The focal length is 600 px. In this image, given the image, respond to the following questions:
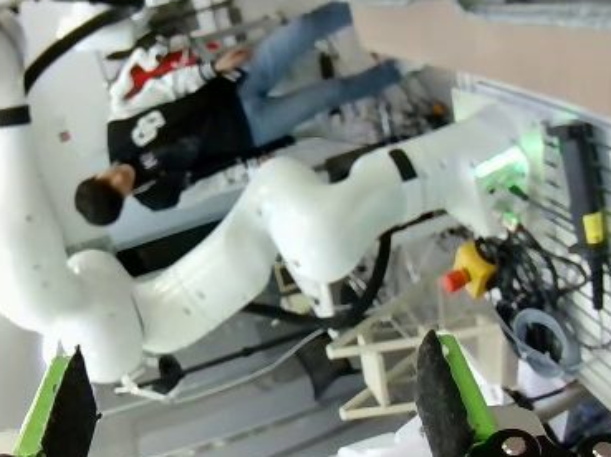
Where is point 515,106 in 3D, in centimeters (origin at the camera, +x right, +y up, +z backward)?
(31.5, 17.5, -85.4)

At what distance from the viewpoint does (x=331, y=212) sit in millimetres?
780

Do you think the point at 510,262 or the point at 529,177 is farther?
the point at 510,262

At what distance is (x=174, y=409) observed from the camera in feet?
12.948

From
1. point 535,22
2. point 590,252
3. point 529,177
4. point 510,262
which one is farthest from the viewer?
point 510,262

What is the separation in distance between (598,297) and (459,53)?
0.379 meters

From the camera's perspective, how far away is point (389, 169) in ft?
2.784

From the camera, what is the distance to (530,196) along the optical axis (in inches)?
34.15

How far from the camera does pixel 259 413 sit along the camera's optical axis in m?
3.821

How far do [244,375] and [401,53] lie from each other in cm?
367.7

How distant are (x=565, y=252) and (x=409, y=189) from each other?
0.817 feet

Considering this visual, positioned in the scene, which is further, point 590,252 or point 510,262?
point 510,262

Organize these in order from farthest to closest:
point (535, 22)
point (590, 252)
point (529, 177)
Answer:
point (529, 177) → point (590, 252) → point (535, 22)

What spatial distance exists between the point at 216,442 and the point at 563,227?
10.570ft

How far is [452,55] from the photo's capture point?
711 mm

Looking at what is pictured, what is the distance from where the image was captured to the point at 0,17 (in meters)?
0.530

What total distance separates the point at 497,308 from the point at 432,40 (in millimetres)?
538

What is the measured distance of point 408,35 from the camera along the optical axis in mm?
800

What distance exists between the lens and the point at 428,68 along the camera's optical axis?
8.747 feet

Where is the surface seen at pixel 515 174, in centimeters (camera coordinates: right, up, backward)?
(31.3, 7.6, -86.5)

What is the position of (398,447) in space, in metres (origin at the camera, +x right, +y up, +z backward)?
(0.186, -0.419, -1.111)

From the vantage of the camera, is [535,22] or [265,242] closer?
[535,22]

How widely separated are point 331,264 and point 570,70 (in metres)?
0.395
